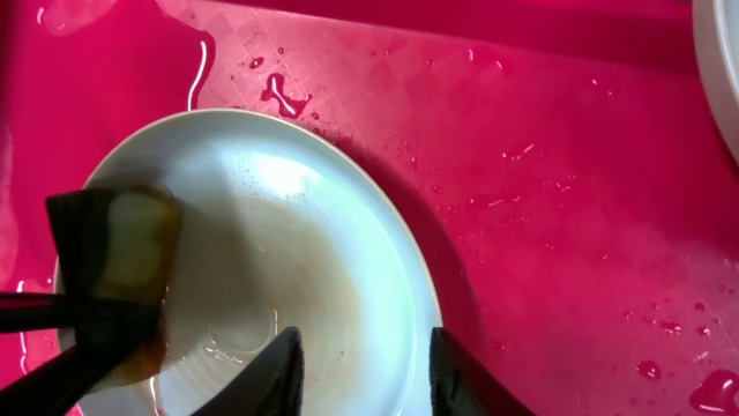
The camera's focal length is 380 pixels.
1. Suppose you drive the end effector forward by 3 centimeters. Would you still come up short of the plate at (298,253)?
Yes
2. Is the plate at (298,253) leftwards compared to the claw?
Yes
